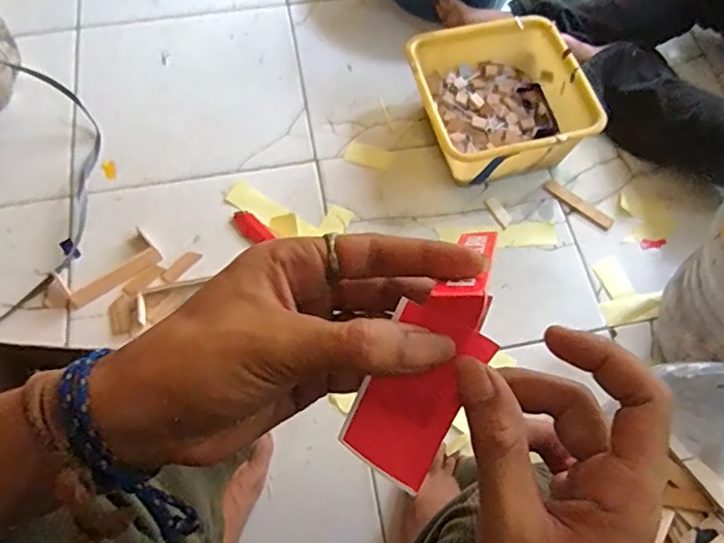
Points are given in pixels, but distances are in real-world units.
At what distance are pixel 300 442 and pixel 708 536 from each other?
0.515 m

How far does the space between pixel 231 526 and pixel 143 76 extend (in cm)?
82.1

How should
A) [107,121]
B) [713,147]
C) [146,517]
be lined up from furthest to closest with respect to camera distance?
1. [107,121]
2. [713,147]
3. [146,517]

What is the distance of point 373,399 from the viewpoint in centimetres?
24.5

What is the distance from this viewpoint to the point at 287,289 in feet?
0.805

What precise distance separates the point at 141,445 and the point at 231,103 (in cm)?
94.2

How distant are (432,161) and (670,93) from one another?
41.2 cm

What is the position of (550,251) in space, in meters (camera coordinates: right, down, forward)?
(0.311, -0.032, 0.923)

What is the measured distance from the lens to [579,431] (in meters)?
0.226

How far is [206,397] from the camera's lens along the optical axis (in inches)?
8.49

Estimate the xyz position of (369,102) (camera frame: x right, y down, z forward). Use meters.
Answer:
(0.019, -0.301, 1.070)

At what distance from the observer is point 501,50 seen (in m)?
1.007

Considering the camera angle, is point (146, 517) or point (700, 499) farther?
point (700, 499)

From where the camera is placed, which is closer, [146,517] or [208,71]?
[146,517]

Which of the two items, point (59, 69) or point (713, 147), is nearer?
point (713, 147)

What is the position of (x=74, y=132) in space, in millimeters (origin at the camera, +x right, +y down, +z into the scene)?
(-486, -235, 1088)

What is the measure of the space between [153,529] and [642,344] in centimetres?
71.3

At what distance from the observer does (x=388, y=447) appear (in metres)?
0.249

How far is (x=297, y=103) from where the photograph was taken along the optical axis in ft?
3.518

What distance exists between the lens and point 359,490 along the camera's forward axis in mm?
755

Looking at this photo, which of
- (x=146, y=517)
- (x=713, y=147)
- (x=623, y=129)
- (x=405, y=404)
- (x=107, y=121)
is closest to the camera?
(x=405, y=404)

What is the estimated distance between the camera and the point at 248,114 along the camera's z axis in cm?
107.3

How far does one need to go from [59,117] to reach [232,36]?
34.0cm
